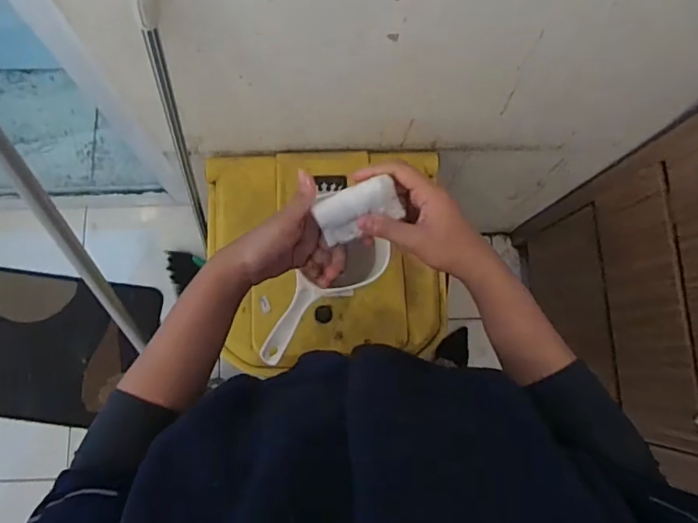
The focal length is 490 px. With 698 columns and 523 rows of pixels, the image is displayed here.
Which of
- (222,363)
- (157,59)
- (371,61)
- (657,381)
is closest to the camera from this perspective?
(157,59)

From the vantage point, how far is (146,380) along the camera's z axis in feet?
1.30

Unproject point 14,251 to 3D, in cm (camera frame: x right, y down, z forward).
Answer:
(-95.5, -2.8, 134.5)

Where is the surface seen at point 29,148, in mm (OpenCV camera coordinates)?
(-928, -327, 1370)

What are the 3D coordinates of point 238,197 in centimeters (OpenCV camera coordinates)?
(-19.6, -11.3, 85.3)

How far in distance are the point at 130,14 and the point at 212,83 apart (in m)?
0.18

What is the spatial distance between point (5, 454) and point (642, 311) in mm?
1589

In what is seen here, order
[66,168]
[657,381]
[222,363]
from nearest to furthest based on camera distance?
[222,363] < [657,381] < [66,168]

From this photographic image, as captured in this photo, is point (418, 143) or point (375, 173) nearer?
point (375, 173)

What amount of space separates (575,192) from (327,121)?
2.084ft

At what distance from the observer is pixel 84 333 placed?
51.58 inches

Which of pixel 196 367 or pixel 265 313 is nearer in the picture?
pixel 196 367

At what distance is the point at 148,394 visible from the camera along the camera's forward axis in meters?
0.39

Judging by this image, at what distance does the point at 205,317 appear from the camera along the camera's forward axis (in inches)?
16.49

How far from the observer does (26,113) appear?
4.690ft

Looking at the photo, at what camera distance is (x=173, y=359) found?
1.331 feet

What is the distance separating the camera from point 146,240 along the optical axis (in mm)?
1362

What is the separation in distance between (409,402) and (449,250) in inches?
5.88

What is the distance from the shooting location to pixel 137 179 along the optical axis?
55.45 inches

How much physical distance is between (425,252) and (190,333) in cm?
21.5

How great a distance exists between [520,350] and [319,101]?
1.585 ft

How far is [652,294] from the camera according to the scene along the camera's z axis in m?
0.89

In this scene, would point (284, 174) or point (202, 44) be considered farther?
point (284, 174)
